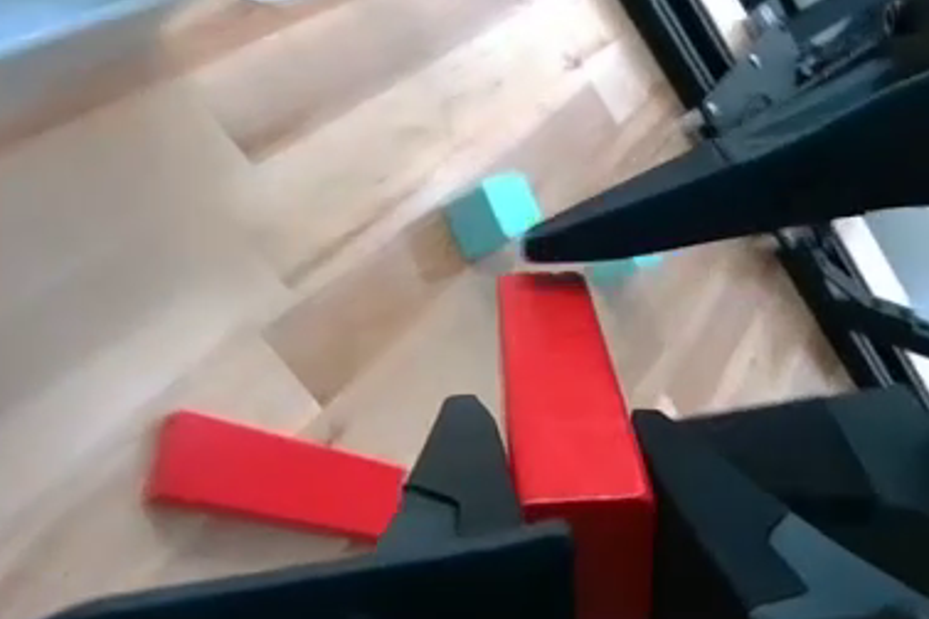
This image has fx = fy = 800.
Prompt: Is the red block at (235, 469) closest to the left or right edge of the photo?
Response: left

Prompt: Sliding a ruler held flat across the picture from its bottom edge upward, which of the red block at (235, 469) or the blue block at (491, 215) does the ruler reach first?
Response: the red block

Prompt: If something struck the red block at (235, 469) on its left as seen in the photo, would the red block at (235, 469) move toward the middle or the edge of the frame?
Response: the middle

